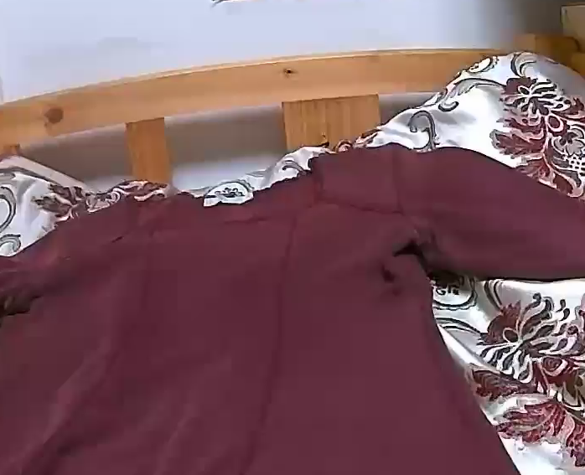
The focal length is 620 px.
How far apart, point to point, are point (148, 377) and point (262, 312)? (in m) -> 0.104 m.
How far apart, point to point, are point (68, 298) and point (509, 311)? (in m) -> 0.343 m.
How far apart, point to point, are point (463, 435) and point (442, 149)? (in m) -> 0.321 m.
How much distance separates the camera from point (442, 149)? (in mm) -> 553 mm.
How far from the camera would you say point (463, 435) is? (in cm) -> 29.0 cm.
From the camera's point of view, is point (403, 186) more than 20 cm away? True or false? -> True.
